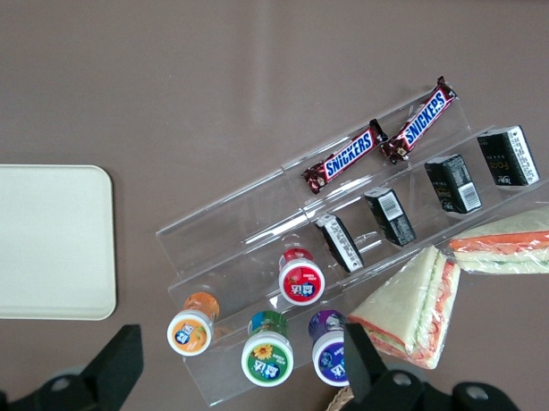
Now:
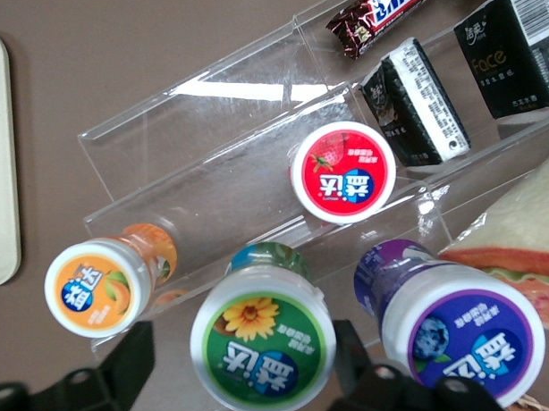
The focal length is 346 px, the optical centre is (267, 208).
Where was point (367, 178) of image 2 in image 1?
[311, 286]
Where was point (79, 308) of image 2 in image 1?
[183, 342]
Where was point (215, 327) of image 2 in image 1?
[250, 355]
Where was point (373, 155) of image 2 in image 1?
[314, 276]
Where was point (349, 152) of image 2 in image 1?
[303, 275]
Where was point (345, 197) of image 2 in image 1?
[302, 294]
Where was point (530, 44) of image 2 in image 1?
[389, 220]
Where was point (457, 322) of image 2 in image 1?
[335, 353]
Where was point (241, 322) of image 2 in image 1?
[260, 353]
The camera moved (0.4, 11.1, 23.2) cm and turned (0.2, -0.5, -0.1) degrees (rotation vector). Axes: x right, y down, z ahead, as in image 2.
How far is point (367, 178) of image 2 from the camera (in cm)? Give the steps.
Same point in image 1: (311, 286)
Lens distortion: small
With the camera's turn undone = (311, 286) rotated by (-0.2, 0.5, 0.1) degrees = (314, 287)
Disparity in y = 287 - 178 = 109 px
Pixels from centre = 287 - 208 = 79 px
Depth = (focal length × move down - pixels from centre × move ahead) / disparity = (346 × 11.1 - 79 × 23.2) / 109 = (3840.6 - 1832.8) / 109 = 2007.8 / 109 = 18.4 cm
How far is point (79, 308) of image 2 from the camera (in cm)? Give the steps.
Same point in image 1: (183, 342)
Lens distortion: small
With the camera's turn undone = (183, 342) rotated by (-0.2, 0.5, 0.1) degrees = (186, 343)
Disparity in x = 186 - 79 = 107 px
Pixels from centre = 186 - 267 = -81 px
Depth = (focal length × move right - pixels from centre × move ahead) / disparity = (346 × 0.4 - (-81) × 23.2) / 107 = (138.4 - (-1879.2)) / 107 = 2017.6 / 107 = 18.9 cm
